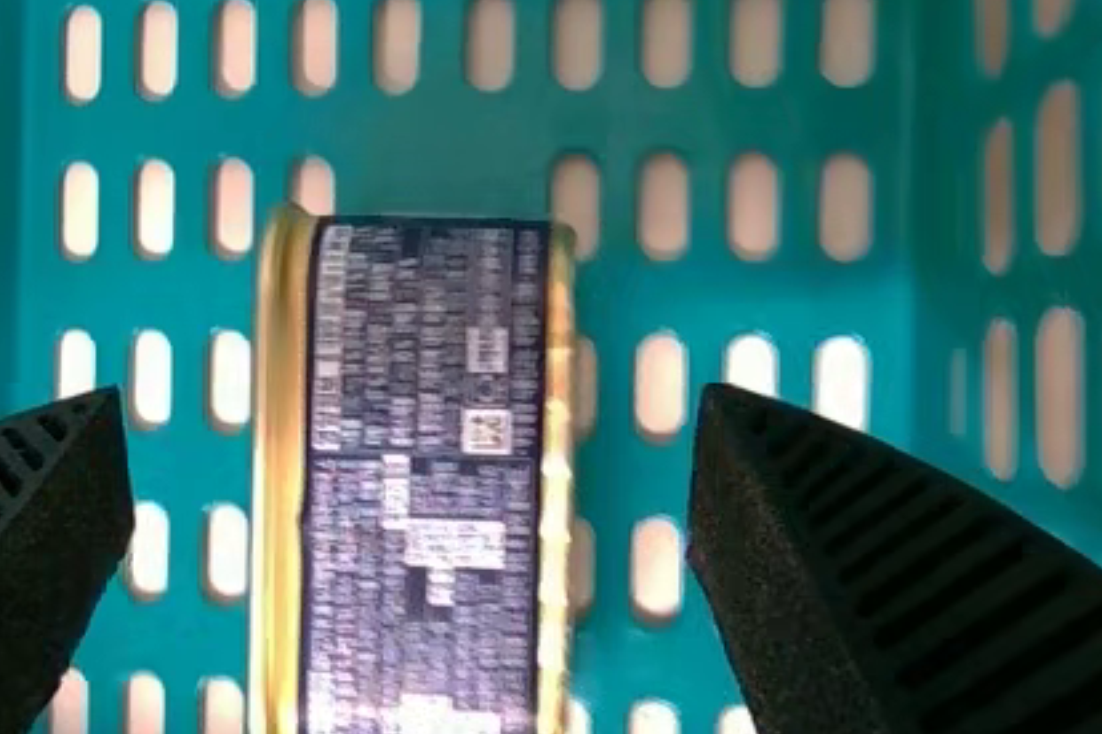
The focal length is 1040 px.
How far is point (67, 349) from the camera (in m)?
0.229
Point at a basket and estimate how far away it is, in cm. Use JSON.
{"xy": [909, 99], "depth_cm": 20.7}
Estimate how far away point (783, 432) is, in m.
0.119
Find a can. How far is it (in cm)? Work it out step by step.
Location: (411, 503)
Opposite edges: (255, 491), (572, 497)
Size in the image = √((572 - 255)² + (497 - 491)²) = 317 px
True size ≈ 5.0 cm
Depth = focal length · true size / size in the image = 1040 · 5.0 / 317 = 16.4 cm
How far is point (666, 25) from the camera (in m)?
0.213
